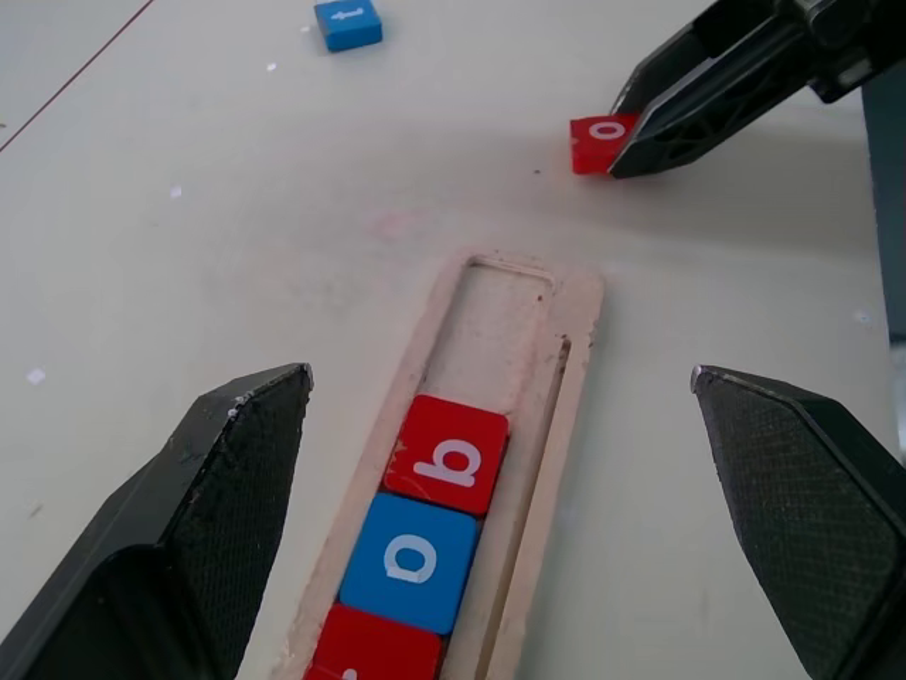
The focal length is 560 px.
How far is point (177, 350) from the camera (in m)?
0.197
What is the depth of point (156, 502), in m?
0.061
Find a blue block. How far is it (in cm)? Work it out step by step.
Pixel: (411, 563)
Opposite edges: (393, 620), (428, 505)
Apparent span = √((428 - 393)² + (620 - 505)²) = 120 px
Real span ≈ 3.0 cm
Depth = focal length × real span / apparent span = 560 × 3.0 / 120 = 14.0 cm
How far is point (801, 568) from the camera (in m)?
0.072
